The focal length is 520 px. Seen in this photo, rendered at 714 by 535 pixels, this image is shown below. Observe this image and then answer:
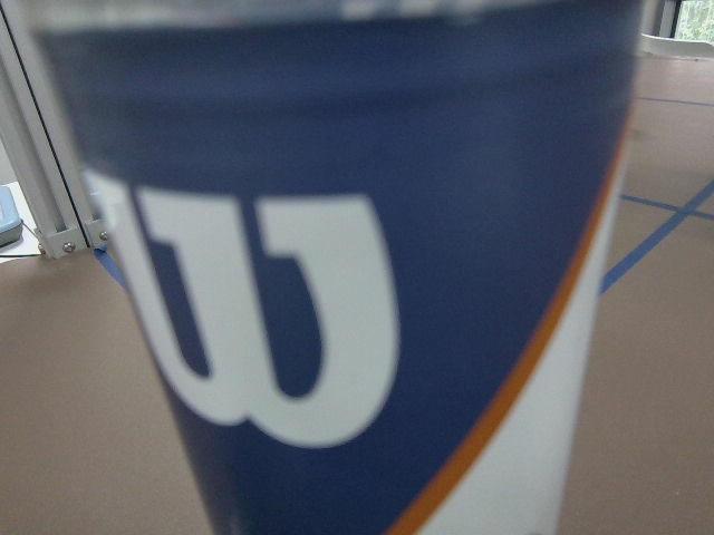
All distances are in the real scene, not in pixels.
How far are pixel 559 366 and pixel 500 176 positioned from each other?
4.5 cm

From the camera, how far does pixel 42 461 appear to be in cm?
27.1

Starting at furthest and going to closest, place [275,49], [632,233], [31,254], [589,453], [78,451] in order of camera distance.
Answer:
[31,254]
[632,233]
[78,451]
[589,453]
[275,49]

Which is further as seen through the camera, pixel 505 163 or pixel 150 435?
pixel 150 435

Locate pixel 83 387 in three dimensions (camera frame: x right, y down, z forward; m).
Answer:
(-0.170, 0.073, 0.320)

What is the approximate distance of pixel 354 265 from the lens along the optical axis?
0.089 metres

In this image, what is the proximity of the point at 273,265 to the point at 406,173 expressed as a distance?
0.093 ft

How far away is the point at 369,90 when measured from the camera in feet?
0.308

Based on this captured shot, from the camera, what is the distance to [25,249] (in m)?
0.487

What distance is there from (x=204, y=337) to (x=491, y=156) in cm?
6.7

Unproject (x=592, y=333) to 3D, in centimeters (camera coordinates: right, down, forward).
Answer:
(14.8, 4.0, 32.6)

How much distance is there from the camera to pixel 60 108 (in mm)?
434

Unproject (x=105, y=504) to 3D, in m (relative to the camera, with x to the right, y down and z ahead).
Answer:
(-0.120, 0.112, 0.246)

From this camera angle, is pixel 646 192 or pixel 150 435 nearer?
pixel 150 435

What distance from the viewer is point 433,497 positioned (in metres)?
0.104

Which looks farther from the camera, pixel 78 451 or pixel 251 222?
pixel 78 451

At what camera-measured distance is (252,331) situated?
10.0 cm

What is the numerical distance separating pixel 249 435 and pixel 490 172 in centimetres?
7.2

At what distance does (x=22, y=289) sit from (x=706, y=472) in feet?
1.597

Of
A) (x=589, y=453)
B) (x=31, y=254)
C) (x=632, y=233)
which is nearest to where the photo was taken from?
(x=589, y=453)

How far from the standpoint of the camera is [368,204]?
0.087 meters

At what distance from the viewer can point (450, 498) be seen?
10.5cm

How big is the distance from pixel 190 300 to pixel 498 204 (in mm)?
63
